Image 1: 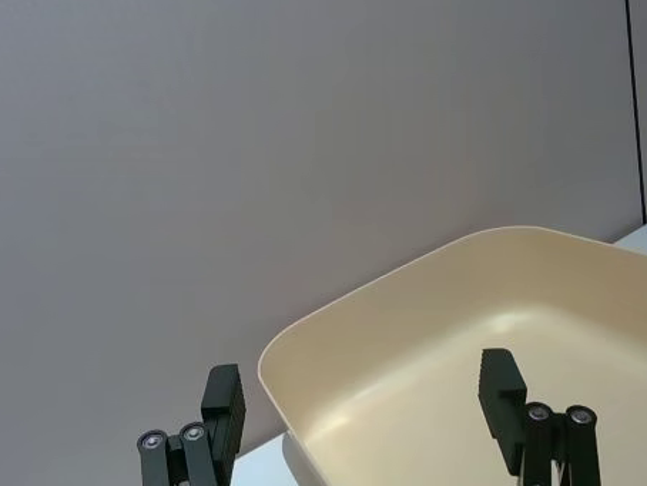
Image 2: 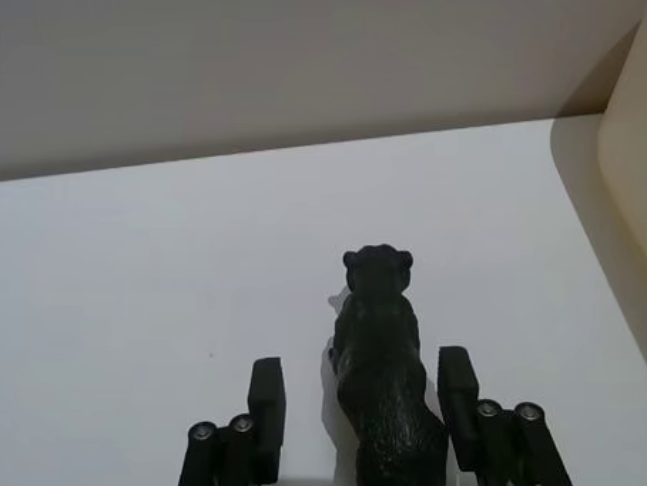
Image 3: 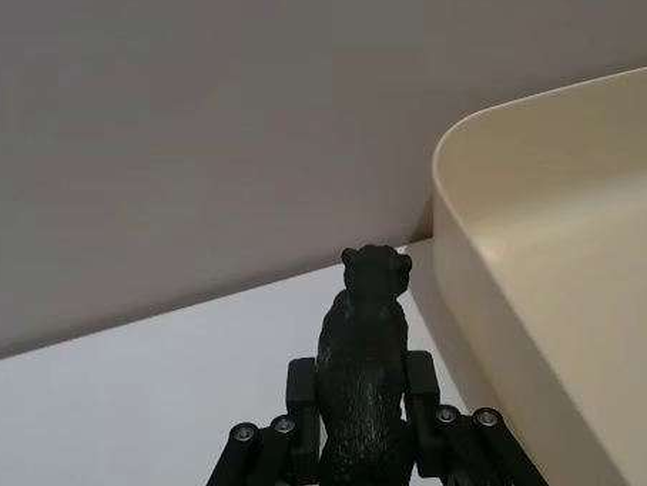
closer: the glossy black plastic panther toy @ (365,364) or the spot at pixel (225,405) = glossy black plastic panther toy @ (365,364)
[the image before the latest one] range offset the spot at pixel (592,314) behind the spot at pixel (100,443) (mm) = 29
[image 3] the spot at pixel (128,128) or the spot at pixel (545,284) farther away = spot at pixel (545,284)
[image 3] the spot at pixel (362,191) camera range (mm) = 299
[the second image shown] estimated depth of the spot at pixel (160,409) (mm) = 185
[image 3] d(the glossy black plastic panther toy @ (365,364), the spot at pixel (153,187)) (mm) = 147
